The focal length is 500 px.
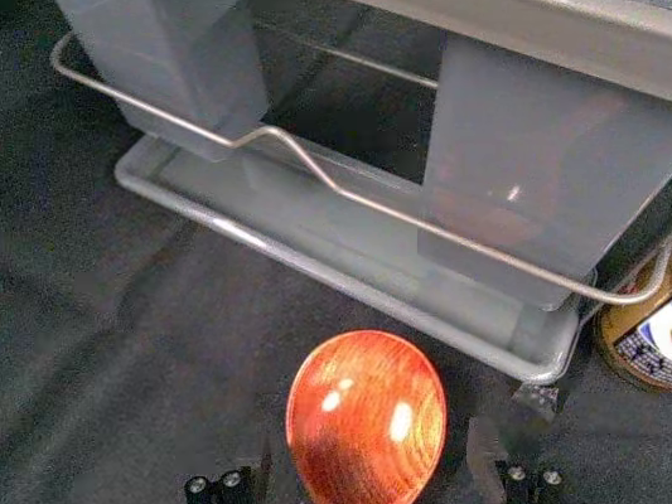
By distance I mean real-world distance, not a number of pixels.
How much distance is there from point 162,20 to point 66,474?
18.7cm

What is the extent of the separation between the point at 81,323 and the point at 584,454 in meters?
0.231

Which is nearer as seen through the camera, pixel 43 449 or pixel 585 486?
pixel 585 486

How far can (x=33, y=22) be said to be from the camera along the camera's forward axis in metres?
0.338

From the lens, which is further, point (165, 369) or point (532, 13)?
point (165, 369)

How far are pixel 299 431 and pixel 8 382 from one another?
0.144 m

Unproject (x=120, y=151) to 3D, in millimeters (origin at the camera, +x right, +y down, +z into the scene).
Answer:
(-124, -58, 284)

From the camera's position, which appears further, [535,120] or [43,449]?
[43,449]

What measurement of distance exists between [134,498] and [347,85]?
241 millimetres

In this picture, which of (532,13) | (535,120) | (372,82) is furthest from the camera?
(372,82)

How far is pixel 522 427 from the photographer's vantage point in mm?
202

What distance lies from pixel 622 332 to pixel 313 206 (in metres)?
0.146

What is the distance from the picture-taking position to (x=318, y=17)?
0.323 m

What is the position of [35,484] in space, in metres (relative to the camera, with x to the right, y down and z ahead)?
(-0.128, 0.099, 0.209)

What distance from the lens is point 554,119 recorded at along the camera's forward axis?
0.114m

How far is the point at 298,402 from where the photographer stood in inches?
7.52

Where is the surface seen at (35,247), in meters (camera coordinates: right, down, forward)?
(-0.156, -0.002, 0.257)

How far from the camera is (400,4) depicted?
0.101 metres

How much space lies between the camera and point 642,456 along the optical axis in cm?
19.7

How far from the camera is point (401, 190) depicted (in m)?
0.246

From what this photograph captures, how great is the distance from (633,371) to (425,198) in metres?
0.113

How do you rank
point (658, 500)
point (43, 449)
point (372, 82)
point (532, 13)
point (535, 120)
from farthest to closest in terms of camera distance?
point (372, 82) > point (43, 449) > point (658, 500) > point (535, 120) > point (532, 13)

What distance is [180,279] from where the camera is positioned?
0.797 feet
